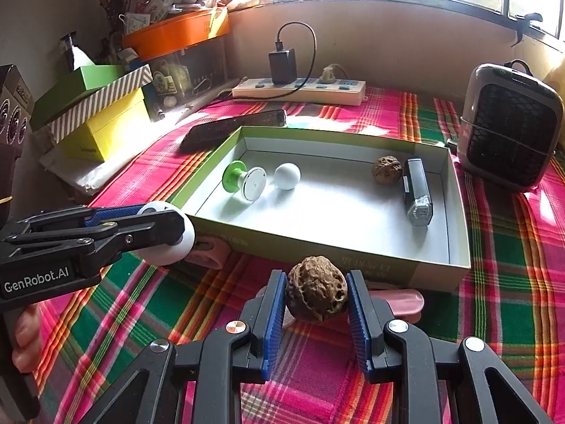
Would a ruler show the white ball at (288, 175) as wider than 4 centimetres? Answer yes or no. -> no
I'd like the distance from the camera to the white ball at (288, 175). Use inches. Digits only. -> 9.4
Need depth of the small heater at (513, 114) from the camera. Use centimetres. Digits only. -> 18.5
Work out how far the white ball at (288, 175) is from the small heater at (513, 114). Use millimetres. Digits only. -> 238
